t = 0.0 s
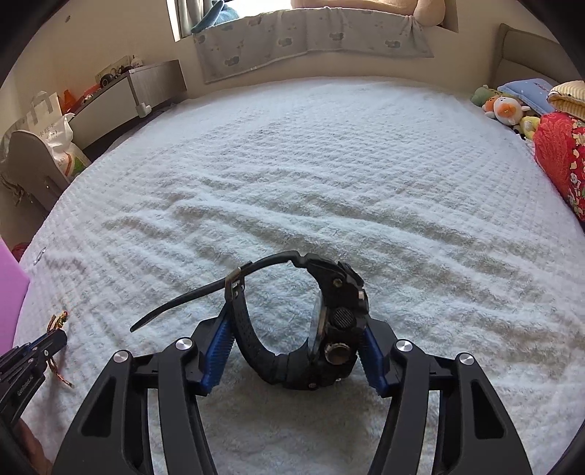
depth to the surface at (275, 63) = 78.8 centimetres
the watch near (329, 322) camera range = 8.5 centimetres
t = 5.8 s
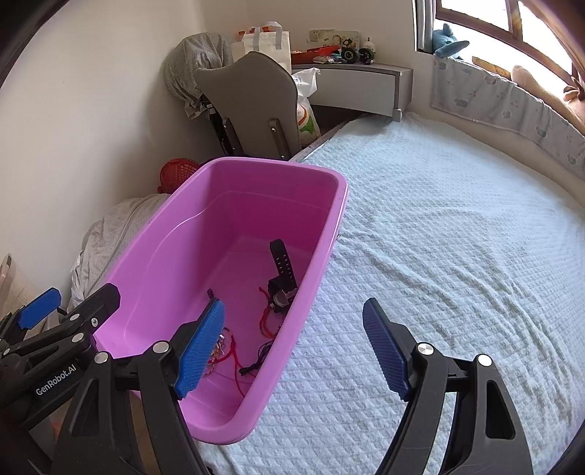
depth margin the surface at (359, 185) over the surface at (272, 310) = 18.3 centimetres
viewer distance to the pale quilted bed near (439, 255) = 40.7 centimetres
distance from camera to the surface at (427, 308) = 34.4 centimetres
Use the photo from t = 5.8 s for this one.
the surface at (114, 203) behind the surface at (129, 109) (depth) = 14.2 centimetres
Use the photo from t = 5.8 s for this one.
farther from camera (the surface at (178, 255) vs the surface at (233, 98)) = The surface at (233, 98)
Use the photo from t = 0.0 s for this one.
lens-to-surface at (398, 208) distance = 19.1 centimetres
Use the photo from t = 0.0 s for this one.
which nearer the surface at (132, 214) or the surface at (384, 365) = The surface at (384, 365)
